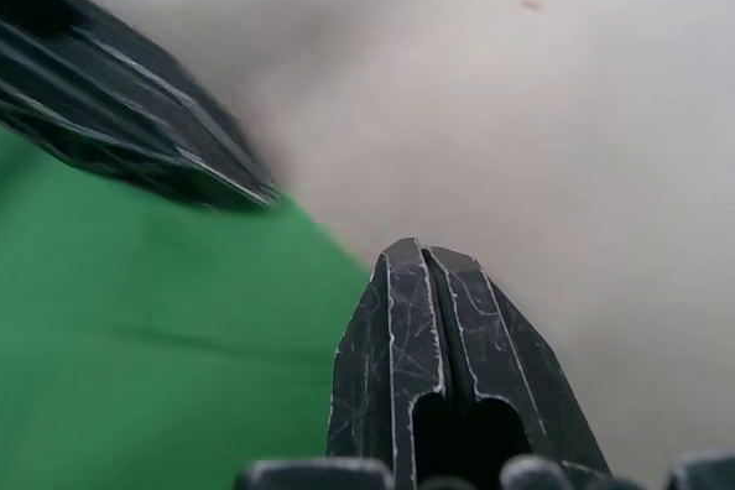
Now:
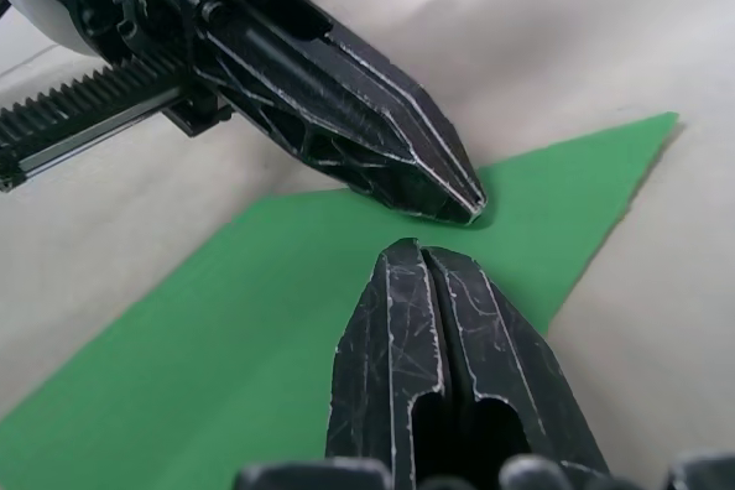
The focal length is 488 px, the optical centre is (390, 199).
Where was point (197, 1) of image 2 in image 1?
out of view
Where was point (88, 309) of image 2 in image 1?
out of view
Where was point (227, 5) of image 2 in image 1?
out of view
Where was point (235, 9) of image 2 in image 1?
out of view
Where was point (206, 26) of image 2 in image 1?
out of view
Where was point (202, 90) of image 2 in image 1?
out of view
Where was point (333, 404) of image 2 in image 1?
on the gripper
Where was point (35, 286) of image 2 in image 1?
out of view
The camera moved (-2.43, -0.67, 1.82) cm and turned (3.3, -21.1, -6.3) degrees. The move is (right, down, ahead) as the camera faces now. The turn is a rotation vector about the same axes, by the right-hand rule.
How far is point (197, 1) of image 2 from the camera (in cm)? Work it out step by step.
Match in image 1: out of view, so can't triangulate
Depth ≈ 10.0 cm
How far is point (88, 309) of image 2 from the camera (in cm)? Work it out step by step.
Match in image 1: out of view, so can't triangulate
Depth ≈ 12.7 cm
